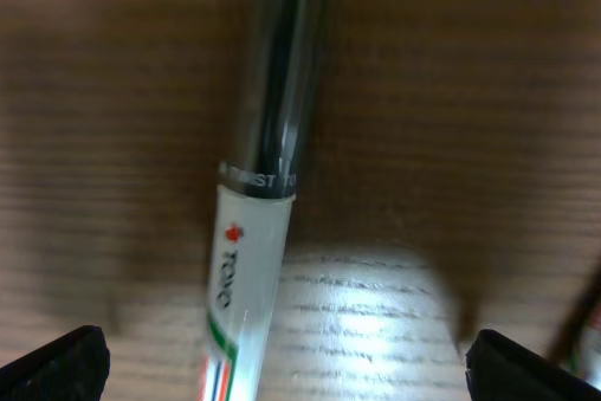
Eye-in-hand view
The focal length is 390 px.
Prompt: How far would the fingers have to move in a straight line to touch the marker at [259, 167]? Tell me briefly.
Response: From the end effector fingertips to the marker at [259, 167] it is 4.8 centimetres.

